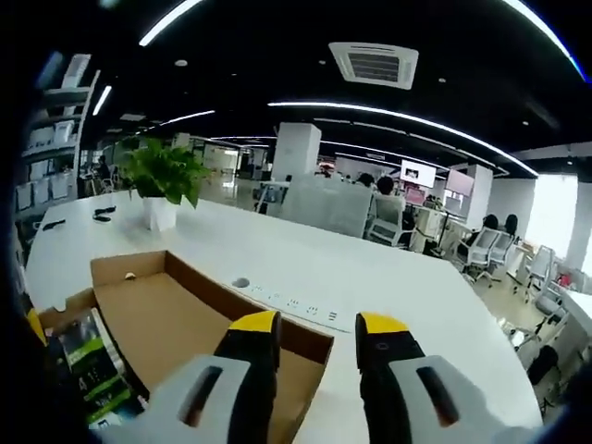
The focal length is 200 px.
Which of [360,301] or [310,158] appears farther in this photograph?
[310,158]

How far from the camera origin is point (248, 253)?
1.776 ft

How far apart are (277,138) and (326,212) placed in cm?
463.6

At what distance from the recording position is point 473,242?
1.899 m

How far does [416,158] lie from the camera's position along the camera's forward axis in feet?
15.069

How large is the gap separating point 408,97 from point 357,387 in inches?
133.63

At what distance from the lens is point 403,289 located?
47.4 centimetres

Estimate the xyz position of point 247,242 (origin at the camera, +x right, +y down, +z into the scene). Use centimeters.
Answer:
(-21.5, 5.6, 61.7)

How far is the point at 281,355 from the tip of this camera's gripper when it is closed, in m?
0.118

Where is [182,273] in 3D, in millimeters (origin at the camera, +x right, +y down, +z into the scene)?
(-202, 74, 247)

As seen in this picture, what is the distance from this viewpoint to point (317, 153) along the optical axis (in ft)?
17.172

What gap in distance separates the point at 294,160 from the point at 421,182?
3.347 m

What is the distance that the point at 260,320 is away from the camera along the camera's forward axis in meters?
0.092

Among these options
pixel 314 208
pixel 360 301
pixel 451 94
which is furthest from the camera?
pixel 451 94

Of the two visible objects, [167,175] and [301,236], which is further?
[301,236]

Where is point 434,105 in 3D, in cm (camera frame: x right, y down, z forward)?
(196.3, -193.7, 224.2)

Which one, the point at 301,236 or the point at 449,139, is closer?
the point at 301,236

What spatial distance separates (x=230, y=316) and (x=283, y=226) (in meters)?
0.659

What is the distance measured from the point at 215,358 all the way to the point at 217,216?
878 mm

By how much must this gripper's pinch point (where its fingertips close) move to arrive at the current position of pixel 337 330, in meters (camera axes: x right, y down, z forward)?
(0.032, 0.131, 0.181)

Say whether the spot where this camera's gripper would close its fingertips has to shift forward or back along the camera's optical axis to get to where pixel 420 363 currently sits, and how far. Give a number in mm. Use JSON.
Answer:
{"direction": "back", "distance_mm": 74}

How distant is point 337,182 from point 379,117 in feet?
12.101

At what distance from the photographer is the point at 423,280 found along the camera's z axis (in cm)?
53.7

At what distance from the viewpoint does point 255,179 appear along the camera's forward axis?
5.041 m

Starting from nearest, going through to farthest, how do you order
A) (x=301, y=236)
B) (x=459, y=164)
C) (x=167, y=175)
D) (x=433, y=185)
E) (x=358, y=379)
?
(x=358, y=379)
(x=167, y=175)
(x=301, y=236)
(x=433, y=185)
(x=459, y=164)

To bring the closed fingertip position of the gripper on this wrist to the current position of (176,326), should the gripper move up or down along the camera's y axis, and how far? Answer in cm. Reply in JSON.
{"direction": "down", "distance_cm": 6.2}

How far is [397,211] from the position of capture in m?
2.121
